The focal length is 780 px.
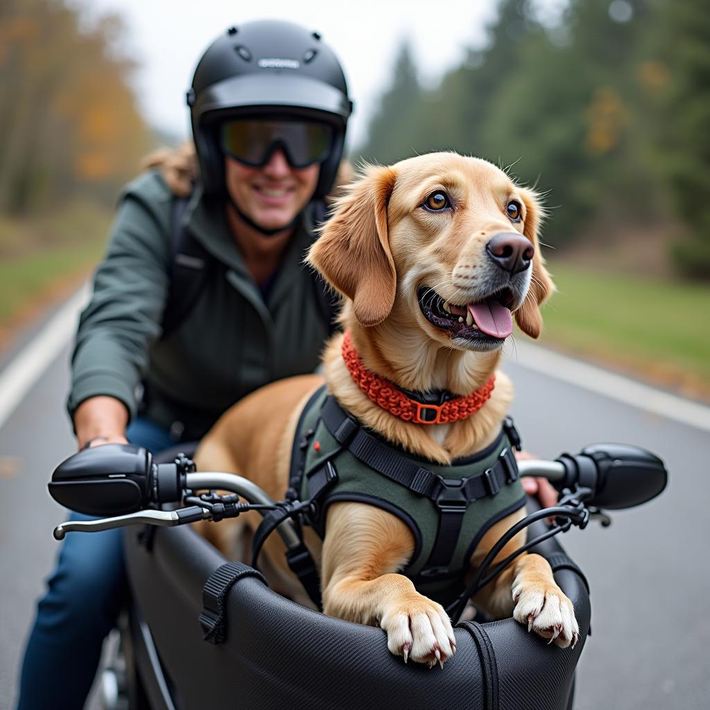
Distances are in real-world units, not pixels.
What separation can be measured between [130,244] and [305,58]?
95 cm

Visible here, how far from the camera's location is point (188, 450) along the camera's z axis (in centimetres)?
295

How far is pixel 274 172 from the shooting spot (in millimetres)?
2893

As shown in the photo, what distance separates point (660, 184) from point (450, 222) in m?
24.7

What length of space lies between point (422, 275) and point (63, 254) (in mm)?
26774

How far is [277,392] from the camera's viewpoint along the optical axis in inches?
108

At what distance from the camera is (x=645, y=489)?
2.18m

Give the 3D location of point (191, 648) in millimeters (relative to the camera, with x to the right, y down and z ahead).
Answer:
(-392, 706, 1875)

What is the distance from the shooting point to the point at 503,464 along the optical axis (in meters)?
2.08

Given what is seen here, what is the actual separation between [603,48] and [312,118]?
3454cm

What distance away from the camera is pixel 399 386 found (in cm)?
222

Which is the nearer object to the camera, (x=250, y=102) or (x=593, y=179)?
(x=250, y=102)

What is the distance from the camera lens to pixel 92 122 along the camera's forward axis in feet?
115

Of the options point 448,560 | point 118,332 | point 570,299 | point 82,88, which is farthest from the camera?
point 82,88

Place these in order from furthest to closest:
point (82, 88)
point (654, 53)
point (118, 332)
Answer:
point (82, 88), point (654, 53), point (118, 332)

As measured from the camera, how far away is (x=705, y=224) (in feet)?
69.0

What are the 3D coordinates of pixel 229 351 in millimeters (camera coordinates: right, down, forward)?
(-492, -15, 3049)

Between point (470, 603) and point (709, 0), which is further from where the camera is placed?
point (709, 0)

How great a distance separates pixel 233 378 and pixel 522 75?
36.2m

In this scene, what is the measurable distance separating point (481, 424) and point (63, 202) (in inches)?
1758

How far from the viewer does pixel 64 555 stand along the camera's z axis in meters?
2.47

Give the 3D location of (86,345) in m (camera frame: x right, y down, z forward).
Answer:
(-0.84, -0.03, 2.45)

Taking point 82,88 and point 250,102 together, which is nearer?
point 250,102
